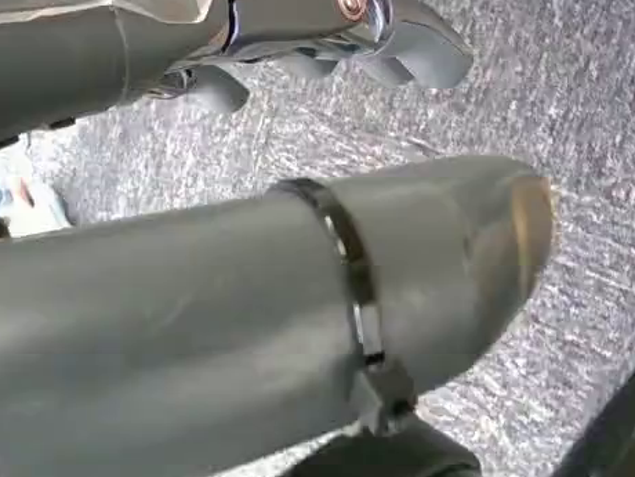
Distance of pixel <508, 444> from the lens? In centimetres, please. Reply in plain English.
The z-distance from the camera to pixel <508, 444> is 58.8 centimeters.
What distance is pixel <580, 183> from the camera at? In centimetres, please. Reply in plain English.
Relative to the camera, pixel <580, 183> sits at a depth of 55.4 centimeters.
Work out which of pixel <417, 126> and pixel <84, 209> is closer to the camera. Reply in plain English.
Pixel <417, 126> and pixel <84, 209> differ in depth, and the closer of them is pixel <417, 126>.
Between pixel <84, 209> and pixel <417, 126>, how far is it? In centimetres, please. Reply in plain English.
Going straight from pixel <417, 126> to pixel <84, 209> covers 65.3 centimeters.
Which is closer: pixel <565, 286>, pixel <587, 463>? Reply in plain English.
Between pixel <565, 286> and pixel <587, 463>, the one closer to the camera is pixel <587, 463>.
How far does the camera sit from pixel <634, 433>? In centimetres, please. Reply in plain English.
The camera is separated from pixel <634, 433> by 10.6 centimeters.
